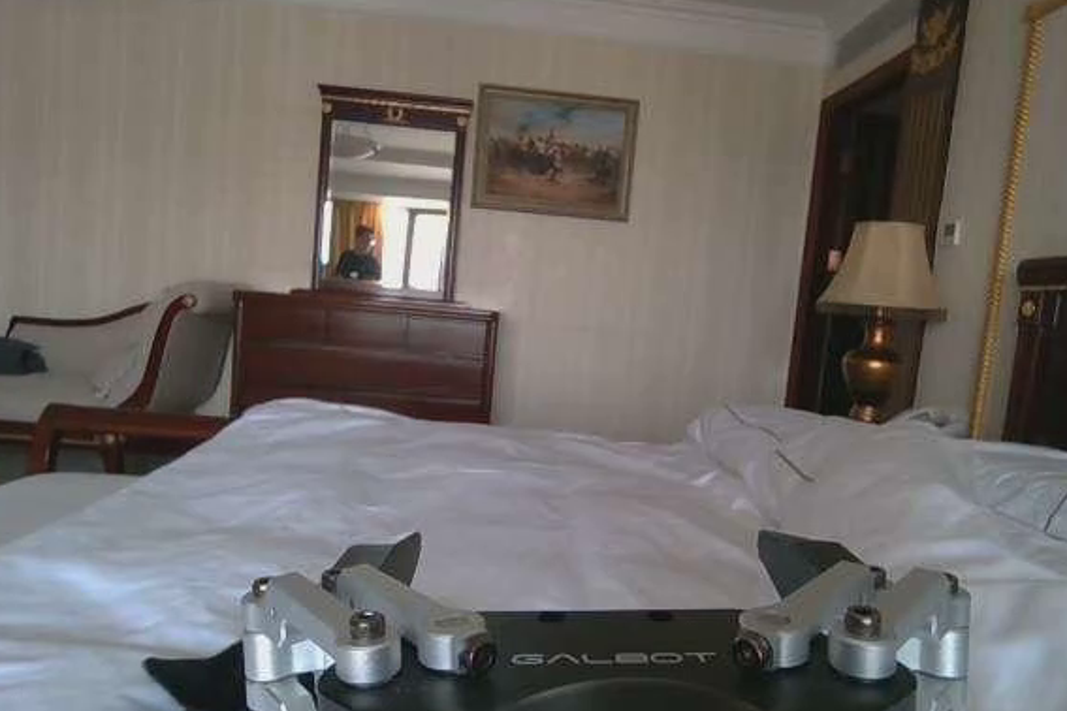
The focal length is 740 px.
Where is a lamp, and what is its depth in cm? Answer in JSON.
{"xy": [883, 277], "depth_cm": 246.2}
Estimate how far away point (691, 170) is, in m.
3.740
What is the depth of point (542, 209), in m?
3.691
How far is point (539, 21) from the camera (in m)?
3.607
